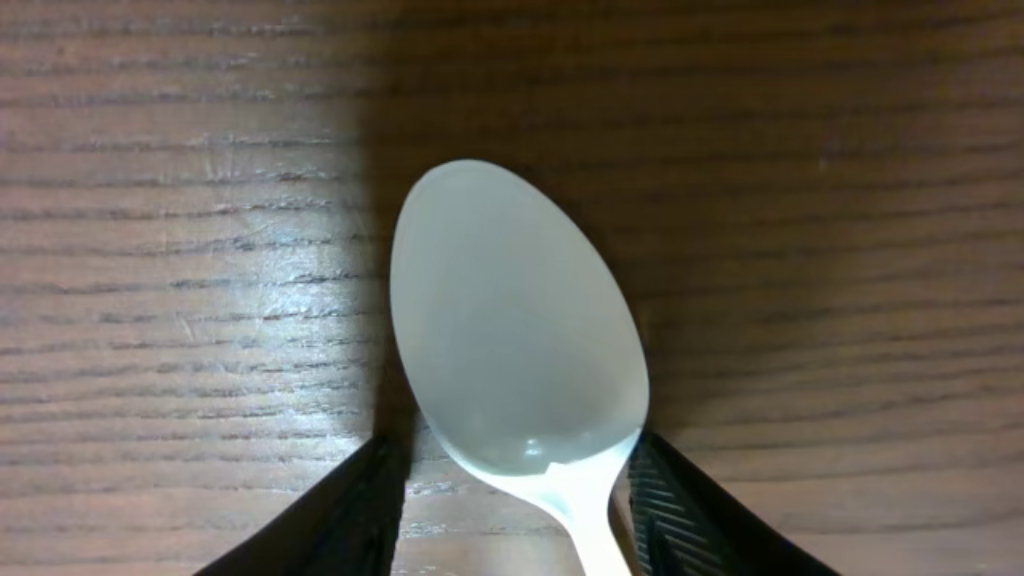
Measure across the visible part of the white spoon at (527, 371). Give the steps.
True span ≈ 3.7 cm
Opposite edges: (421, 407), (637, 335)
Apparent span = √((637 - 421)² + (407 - 335)²) = 228 px
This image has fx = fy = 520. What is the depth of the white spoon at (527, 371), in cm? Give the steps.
Distance from the camera = focal length × true span / apparent span = 520 × 3.7 / 228 = 8.4 cm
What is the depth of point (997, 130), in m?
0.073
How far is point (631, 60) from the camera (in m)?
0.068
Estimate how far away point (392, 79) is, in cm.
6.8
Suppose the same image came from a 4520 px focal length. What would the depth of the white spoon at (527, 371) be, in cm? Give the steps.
Distance from the camera = focal length × true span / apparent span = 4520 × 3.7 / 228 = 73.4 cm
